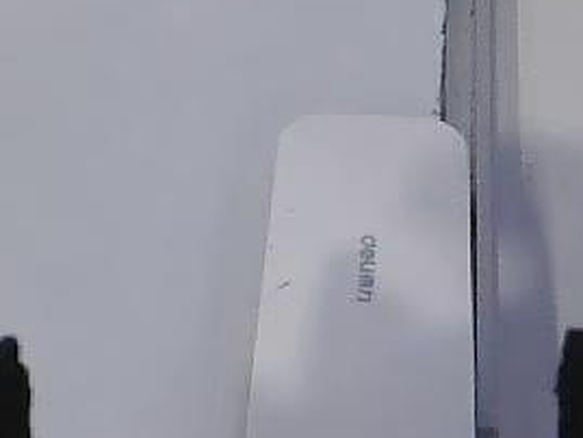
lens-to-spot at (510, 63) distance (m): 0.412
the eraser located at (365, 317) range from camera (m): 0.304
distance camera to the spot at (11, 7) (m): 0.417
